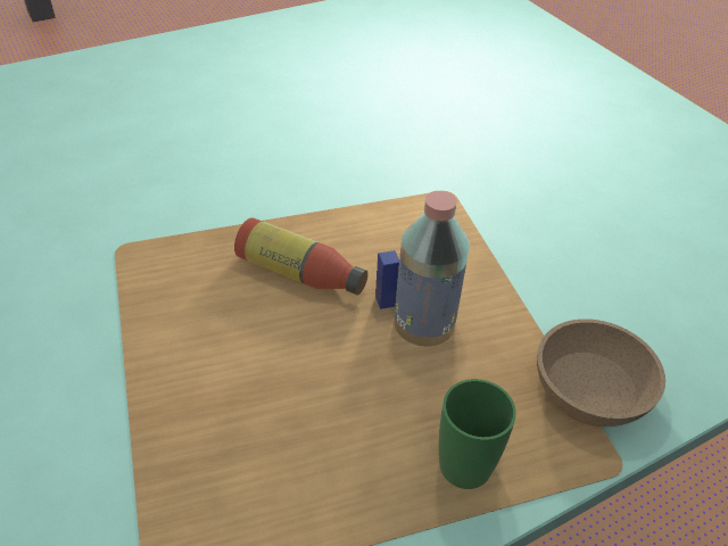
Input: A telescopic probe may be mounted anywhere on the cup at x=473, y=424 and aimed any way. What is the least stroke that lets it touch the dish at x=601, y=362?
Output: 7.5 centimeters.
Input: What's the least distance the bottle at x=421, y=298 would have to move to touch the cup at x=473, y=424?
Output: 11.5 centimeters.
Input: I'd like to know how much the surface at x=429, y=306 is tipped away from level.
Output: 90°.
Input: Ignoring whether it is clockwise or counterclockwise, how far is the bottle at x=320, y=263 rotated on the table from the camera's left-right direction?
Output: 28°.
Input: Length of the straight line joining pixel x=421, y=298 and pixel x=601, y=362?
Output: 20.7 centimeters.
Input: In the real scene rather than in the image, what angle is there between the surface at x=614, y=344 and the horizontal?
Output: 67°.
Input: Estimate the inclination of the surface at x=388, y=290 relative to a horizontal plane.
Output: 90°.
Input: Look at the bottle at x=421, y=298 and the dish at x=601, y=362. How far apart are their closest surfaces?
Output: 9.1 centimeters.
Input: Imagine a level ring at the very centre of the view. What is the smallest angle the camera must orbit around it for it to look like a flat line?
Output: 44°.
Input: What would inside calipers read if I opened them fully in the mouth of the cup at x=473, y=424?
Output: 5.7 centimeters.
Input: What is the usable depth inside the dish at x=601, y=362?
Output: 3.3 centimeters.
